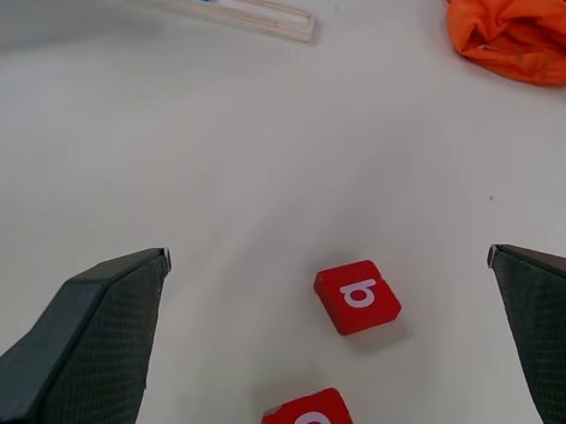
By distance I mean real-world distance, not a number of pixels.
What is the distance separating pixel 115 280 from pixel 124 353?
12 mm

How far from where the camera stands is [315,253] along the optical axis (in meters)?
0.24

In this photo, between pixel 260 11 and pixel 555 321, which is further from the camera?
pixel 260 11

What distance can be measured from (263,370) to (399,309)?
65mm

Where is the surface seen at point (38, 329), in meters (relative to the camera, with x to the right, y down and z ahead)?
(-0.034, 0.016, 0.067)

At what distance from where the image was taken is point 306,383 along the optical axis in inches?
7.59

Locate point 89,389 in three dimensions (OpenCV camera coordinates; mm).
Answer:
(-27, 25, 66)

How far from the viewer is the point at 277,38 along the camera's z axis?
14.91 inches

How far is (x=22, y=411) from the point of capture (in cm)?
5.6

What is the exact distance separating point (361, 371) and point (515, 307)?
0.390 feet

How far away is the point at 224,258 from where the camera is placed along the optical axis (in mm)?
234

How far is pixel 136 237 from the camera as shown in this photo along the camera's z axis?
0.761 feet

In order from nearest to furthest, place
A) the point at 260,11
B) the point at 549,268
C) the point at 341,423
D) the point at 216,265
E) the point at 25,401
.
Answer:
the point at 25,401
the point at 549,268
the point at 341,423
the point at 216,265
the point at 260,11

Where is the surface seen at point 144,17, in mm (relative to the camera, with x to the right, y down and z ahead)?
(-99, -140, 348)

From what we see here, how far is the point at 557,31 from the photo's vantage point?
1.257 feet

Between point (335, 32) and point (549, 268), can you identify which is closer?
point (549, 268)

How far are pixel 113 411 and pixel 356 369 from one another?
0.14 meters

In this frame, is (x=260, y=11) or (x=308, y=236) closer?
(x=308, y=236)

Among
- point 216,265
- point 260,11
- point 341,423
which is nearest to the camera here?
point 341,423

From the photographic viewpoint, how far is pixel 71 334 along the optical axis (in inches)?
2.55

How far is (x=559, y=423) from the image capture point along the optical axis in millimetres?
73
